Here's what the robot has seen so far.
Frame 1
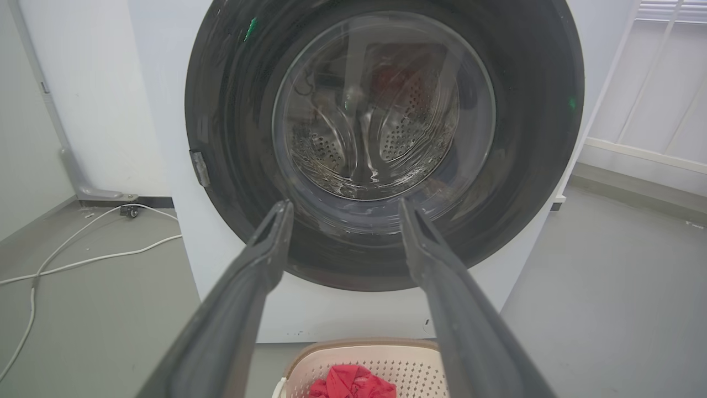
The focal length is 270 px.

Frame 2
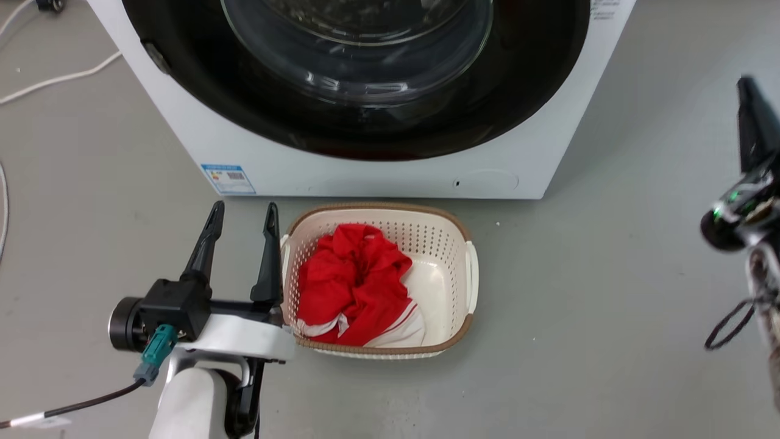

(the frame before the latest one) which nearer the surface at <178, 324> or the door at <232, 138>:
The door at <232, 138>
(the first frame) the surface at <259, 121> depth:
35.4 cm
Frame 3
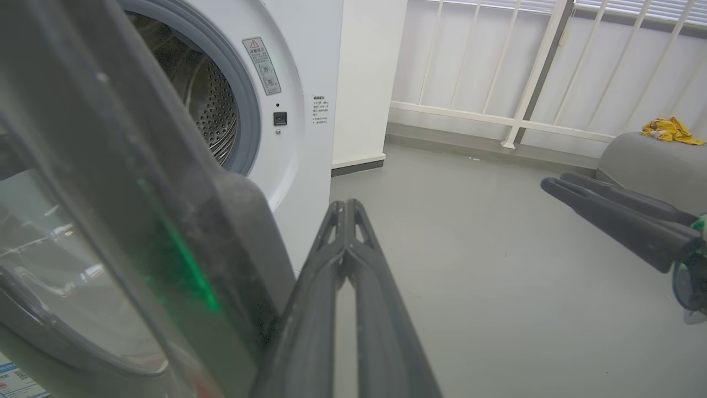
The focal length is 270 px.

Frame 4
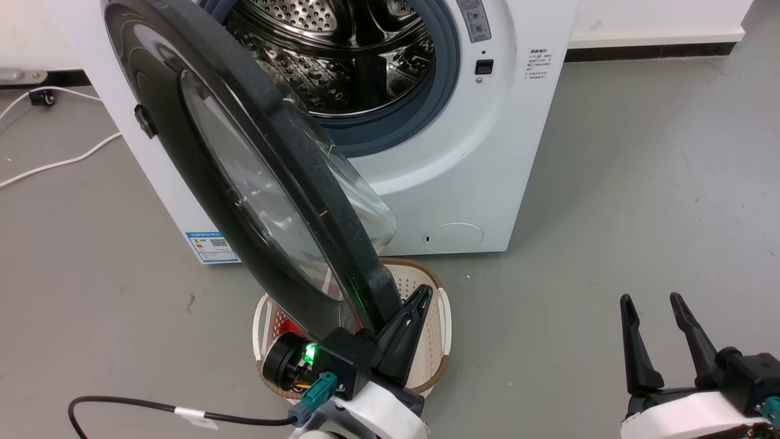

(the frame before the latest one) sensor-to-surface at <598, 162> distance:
172.0 cm
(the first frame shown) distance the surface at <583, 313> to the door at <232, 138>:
96.8 cm
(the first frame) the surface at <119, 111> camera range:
86.7 cm
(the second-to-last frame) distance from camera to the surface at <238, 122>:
43.3 cm
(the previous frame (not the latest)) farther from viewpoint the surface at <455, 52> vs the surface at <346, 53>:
The surface at <455, 52>
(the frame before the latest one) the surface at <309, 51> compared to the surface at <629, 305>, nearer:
The surface at <309, 51>
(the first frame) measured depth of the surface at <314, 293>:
50.7 cm
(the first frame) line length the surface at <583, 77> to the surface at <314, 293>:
51.6 cm
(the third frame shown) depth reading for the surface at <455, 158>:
170.3 cm
